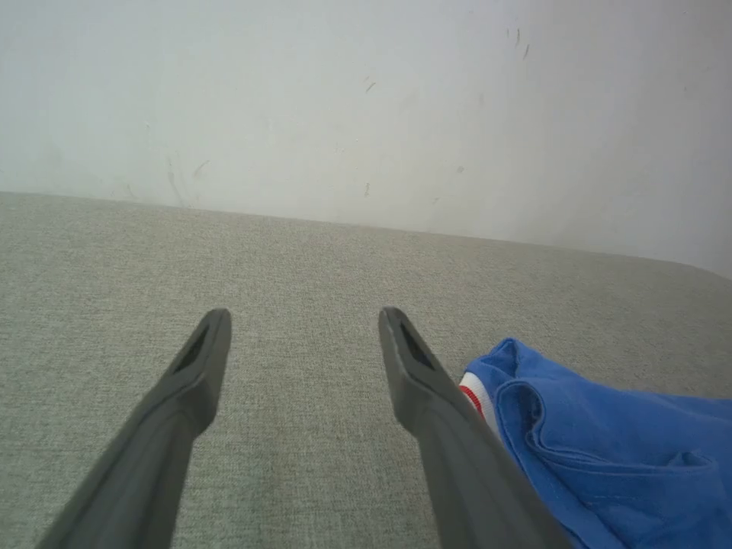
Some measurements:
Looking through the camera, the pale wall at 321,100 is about 46 centimetres away.
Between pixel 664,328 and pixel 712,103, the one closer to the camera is pixel 664,328.
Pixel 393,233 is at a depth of 40 centimetres.
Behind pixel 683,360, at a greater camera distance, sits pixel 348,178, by 23 centimetres.
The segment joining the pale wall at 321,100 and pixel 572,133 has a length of 36 centimetres.
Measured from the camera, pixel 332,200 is 55 centimetres away.
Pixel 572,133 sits 56 centimetres from the camera.
